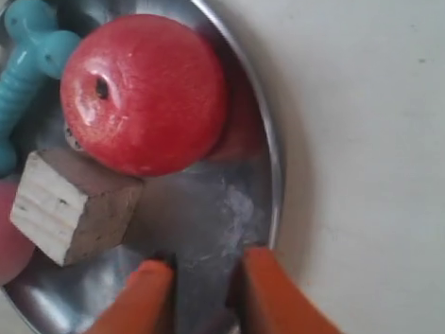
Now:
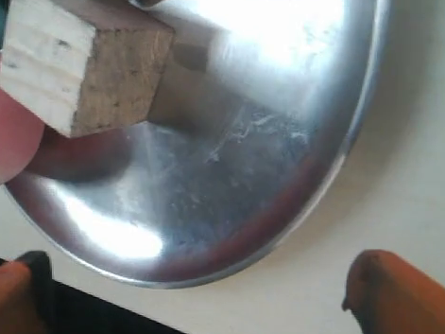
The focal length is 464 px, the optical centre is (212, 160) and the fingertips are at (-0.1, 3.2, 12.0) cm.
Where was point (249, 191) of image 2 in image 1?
[196, 307]
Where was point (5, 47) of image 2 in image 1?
[18, 195]
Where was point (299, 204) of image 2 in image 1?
[230, 321]
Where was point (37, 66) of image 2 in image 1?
[42, 213]
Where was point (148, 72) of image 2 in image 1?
[123, 213]
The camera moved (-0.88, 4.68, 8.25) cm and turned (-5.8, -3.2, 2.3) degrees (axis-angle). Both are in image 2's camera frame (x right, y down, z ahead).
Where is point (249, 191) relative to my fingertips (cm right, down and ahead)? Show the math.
In image 1: (196, 307)
Lens distortion: small
Corrected for the turn = (196, 307) rotated by (5.8, 3.2, -2.3) degrees = (227, 257)
Disparity in y = 257 − 191 = 66 px
Pixels from centre = 257 − 160 = 97 px
Depth = (focal length × move down − pixels from centre × move ahead) ÷ disparity = (464 × 4.68 − 97 × 8.25) ÷ 66 = (2171.52 − 800.25) ÷ 66 = 1371.27 ÷ 66 = 20.8 cm
Right of the camera = (x − centre x) × depth ÷ focal length = (249 − 212) × 20.8 ÷ 464 = 1.7 cm
Down from the camera = (y − centre y) × depth ÷ focal length = (191 − 160) × 20.8 ÷ 464 = 1.4 cm
Offset = (right, down, depth) − fingertips = (1.7, 1.4, 20.8) − (-0.1, 3.2, 12.0) = (1.8, -1.8, 8.8) cm
If I closed now, would that point be between the fingertips? no
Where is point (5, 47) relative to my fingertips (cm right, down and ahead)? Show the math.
In image 1: (18, 195)
Lens distortion: small
Corrected for the turn = (18, 195) rotated by (5.8, 3.2, -2.3) degrees = (49, 155)
Disparity in y = 155 − 47 = 108 px
Pixels from centre = 155 − 160 = -5 px
Depth = (focal length × move down − pixels from centre × move ahead) ÷ disparity = (464 × 4.68 − (-5) × 8.25) ÷ 108 = (2171.52 − (-41.25)) ÷ 108 = 2212.77 ÷ 108 = 20.5 cm
Right of the camera ≈ -9.0 cm
Down from the camera ≈ -4.9 cm
Offset = (right, down, depth) − fingertips = (-9.0, -4.9, 20.5) − (-0.1, 3.2, 12.0) = (-8.9, -8.1, 8.5) cm
If I closed now, would that point be between the fingertips? no
